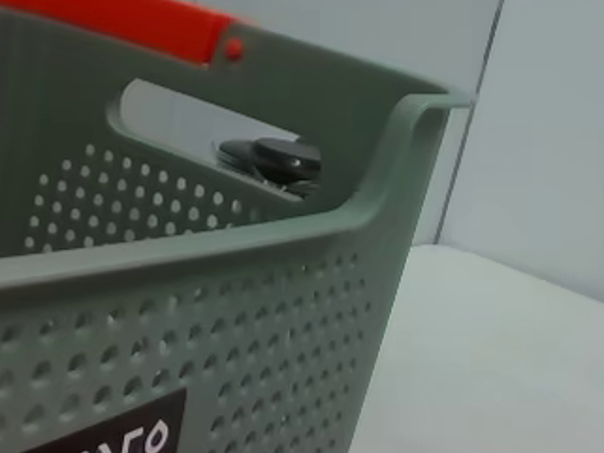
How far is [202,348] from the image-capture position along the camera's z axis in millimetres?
299

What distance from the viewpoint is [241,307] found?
12.16 inches

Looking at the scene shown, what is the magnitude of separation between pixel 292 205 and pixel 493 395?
0.897 feet

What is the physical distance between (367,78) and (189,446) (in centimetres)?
18.0

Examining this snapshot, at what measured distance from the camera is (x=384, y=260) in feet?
1.25

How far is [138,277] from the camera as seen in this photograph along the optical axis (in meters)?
0.26

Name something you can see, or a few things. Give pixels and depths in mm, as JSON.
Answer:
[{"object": "storage bin", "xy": [89, 331], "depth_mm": 259}]

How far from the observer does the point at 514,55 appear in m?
0.95

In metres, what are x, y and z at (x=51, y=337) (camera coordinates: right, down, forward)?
(-0.053, 0.024, 0.249)

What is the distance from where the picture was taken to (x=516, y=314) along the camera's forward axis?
85.5 cm

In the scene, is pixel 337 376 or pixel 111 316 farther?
pixel 337 376

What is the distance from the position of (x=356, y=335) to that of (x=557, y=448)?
0.28 metres

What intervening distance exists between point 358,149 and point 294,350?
118mm

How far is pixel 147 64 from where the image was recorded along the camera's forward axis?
0.50 m

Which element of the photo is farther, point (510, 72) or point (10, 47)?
point (510, 72)

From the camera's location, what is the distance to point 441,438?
604mm

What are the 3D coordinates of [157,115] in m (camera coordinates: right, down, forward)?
(-0.083, -0.064, 0.655)

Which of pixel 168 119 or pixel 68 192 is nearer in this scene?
pixel 68 192
